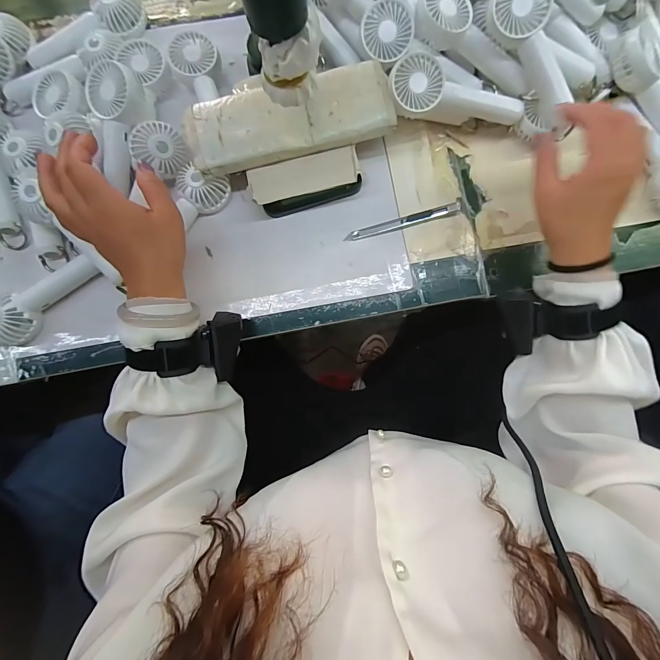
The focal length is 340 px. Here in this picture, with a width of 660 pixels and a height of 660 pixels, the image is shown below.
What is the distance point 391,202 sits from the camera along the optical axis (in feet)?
1.28

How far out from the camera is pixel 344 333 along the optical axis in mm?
1085

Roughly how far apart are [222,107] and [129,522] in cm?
40.0

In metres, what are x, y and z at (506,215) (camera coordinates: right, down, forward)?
(0.206, -0.135, 0.383)

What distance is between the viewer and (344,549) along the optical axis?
0.781 feet

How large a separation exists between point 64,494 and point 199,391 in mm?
437

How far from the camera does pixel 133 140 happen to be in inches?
14.24

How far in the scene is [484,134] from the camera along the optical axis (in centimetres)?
38.8

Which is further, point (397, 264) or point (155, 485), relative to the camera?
point (397, 264)

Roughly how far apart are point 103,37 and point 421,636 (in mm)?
621

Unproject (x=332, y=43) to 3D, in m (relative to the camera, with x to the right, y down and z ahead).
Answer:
(0.003, -0.330, 0.372)

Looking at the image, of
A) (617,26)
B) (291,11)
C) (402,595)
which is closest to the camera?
(402,595)

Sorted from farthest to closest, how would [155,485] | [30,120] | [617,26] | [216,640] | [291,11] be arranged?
[30,120] > [617,26] > [155,485] > [291,11] > [216,640]

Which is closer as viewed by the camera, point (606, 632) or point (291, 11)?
point (606, 632)

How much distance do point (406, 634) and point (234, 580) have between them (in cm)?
9.3

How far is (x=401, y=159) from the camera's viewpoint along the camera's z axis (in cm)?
38.8

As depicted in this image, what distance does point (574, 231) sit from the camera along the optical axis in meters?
0.29

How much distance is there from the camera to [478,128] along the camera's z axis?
38.9 cm

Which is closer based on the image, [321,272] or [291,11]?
[291,11]

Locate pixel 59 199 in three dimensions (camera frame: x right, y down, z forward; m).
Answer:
(-0.233, -0.114, 0.293)

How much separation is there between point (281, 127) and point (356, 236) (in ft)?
0.46

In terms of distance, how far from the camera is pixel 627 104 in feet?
1.20

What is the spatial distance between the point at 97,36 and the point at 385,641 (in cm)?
61.7
